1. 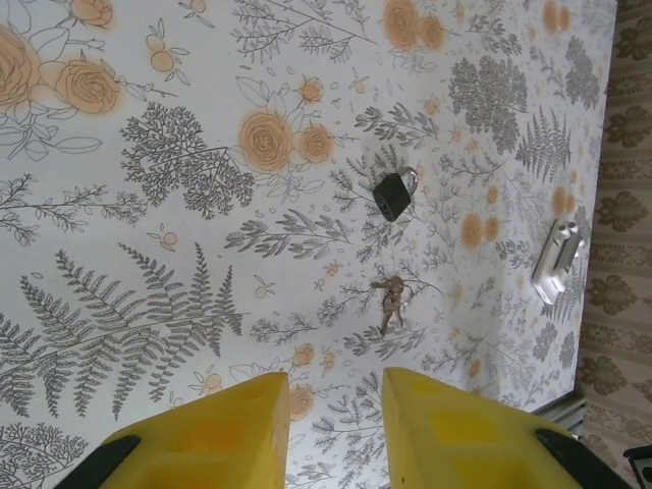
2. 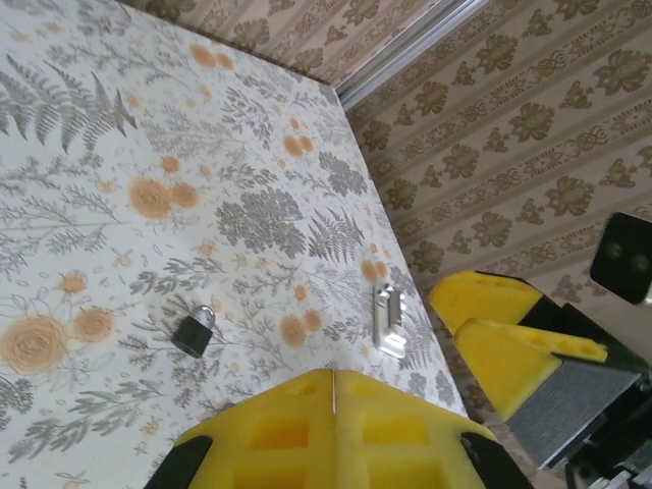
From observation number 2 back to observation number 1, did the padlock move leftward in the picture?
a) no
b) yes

a

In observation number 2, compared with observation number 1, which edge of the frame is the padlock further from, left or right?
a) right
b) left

a

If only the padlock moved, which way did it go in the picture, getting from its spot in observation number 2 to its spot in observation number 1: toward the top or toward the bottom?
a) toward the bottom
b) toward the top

b

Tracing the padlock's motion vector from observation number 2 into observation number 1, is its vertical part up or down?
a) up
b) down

a

